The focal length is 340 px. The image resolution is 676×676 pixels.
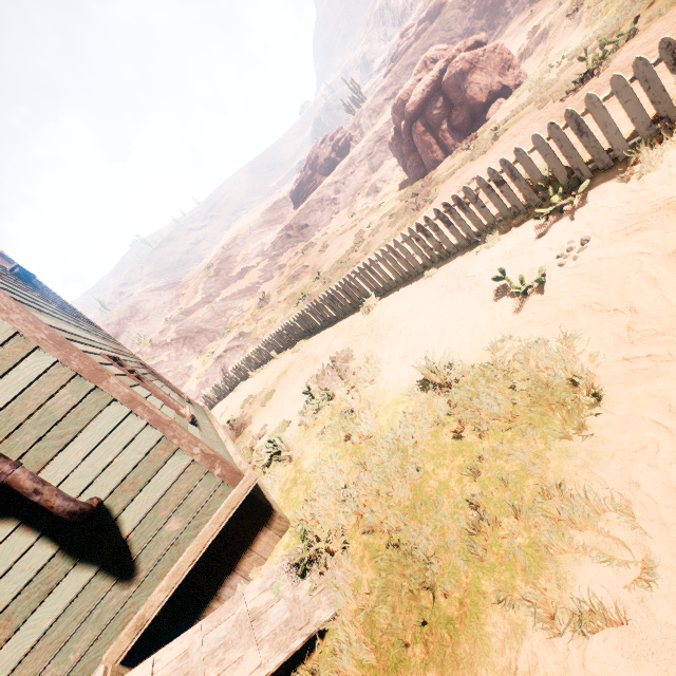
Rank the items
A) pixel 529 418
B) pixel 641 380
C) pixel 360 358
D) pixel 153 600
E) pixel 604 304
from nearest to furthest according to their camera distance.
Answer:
pixel 641 380 < pixel 529 418 < pixel 604 304 < pixel 153 600 < pixel 360 358

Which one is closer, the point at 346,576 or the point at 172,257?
the point at 346,576

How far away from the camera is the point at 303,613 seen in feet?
9.43

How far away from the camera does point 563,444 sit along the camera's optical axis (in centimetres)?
248

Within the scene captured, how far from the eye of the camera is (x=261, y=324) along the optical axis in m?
25.4

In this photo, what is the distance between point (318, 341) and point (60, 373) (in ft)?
26.0

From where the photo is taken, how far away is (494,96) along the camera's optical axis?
1877 centimetres

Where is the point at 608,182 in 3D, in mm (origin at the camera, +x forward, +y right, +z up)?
(4613, 3698, 2126)

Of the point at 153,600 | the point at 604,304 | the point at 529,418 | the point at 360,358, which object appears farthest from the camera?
the point at 360,358

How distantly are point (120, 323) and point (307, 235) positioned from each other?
38.4m

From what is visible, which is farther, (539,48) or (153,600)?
(539,48)

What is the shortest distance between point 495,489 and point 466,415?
808 mm

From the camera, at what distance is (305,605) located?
2.96 m

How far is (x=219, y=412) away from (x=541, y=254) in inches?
576

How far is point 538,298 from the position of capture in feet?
12.9

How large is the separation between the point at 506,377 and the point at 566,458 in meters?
1.06

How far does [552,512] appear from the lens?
7.21 feet

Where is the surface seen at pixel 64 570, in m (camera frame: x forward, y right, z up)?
(3.29, -2.66, -2.27)

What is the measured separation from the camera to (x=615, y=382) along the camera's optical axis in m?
2.54

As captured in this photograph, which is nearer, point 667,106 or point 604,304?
point 604,304

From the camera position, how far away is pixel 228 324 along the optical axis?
3288 centimetres

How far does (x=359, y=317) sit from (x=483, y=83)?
17564 mm

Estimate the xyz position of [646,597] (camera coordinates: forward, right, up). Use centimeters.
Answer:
(164, 150, -126)
